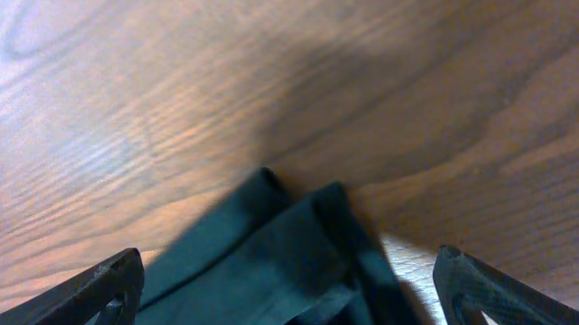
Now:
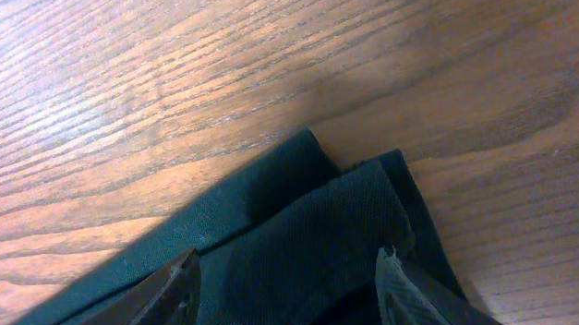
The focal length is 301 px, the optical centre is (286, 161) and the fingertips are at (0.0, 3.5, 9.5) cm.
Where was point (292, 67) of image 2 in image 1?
[252, 113]
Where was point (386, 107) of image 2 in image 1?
[332, 141]
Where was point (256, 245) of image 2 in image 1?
[224, 273]
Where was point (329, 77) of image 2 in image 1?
[281, 119]
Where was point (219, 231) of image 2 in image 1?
[199, 261]
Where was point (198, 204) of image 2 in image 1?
[184, 238]
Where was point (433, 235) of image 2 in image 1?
[374, 254]
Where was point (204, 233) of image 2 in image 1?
[191, 262]
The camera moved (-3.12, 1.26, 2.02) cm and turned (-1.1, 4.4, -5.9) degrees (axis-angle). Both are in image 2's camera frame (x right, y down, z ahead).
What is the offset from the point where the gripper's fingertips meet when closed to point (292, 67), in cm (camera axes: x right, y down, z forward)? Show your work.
Same point in image 1: (252, 113)
Lens distortion: small
With the camera's turn undone = (252, 113) rotated by (1.1, -4.4, 5.9) degrees = (234, 102)
Parallax in x = 234 − 292 = -58 px
Pixels from centre = 234 − 286 = -52 px
Depth = (focal length × move right − pixels from centre × move ahead) ÷ parallax = (301 × (-3.12) − (-52) × 2.02) ÷ (-58) = (-939.12 − (-105.04)) ÷ (-58) = -834.08 ÷ (-58) = 14.4 cm
Right of the camera = (x − centre x) × depth ÷ focal length = (292 − 286) × 14.4 ÷ 301 = 0.3 cm
Down from the camera = (y − centre y) × depth ÷ focal length = (67 − 161) × 14.4 ÷ 301 = -4.5 cm
Offset = (right, down, depth) − fingertips = (0.3, -4.5, 14.4) − (0.0, 3.5, 9.5) = (0.3, -8.0, 4.9) cm
Is that point where the fingertips would close? no
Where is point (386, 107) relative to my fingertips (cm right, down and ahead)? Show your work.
Same point in image 1: (332, 141)
Lens distortion: small
With the camera's turn undone = (332, 141) rotated by (1.1, -4.4, 5.9) degrees = (311, 139)
Parallax in x = 311 − 386 = -75 px
Pixels from centre = 311 − 286 = 25 px
Depth = (focal length × move right − pixels from centre × move ahead) ÷ parallax = (301 × (-3.12) − 25 × 2.02) ÷ (-75) = (-939.12 − 50.5) ÷ (-75) = -989.62 ÷ (-75) = 13.2 cm
Right of the camera = (x − centre x) × depth ÷ focal length = (386 − 286) × 13.2 ÷ 301 = 4.4 cm
Down from the camera = (y − centre y) × depth ÷ focal length = (107 − 161) × 13.2 ÷ 301 = -2.4 cm
Offset = (right, down, depth) − fingertips = (4.4, -2.4, 13.2) − (0.0, 3.5, 9.5) = (4.4, -5.9, 3.7) cm
Is that point where the fingertips would close? no
